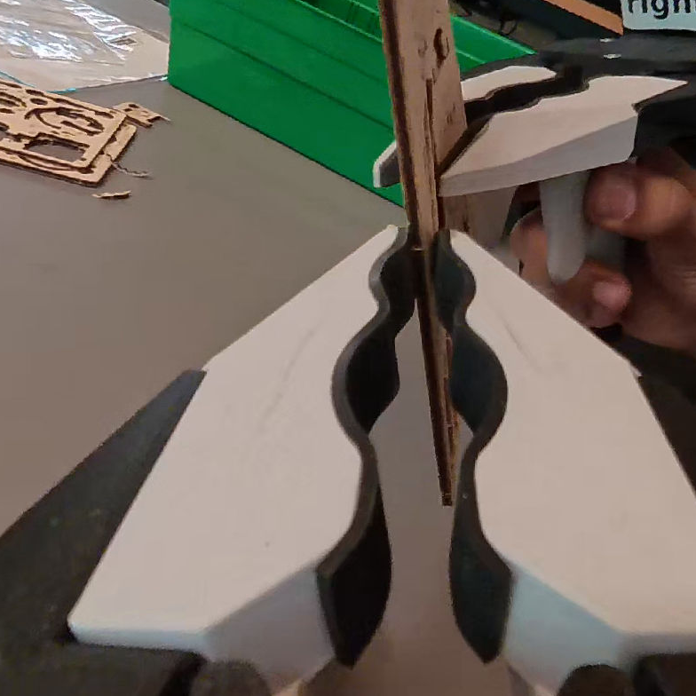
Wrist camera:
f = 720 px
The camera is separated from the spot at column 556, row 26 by 153 centimeters.
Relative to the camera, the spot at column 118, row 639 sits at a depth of 7 centimeters.
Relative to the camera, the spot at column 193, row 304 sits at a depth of 34 centimeters.
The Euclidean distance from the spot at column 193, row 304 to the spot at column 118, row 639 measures 28 centimeters.
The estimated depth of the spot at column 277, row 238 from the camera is 42 centimeters.
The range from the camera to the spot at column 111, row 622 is 7 centimeters.
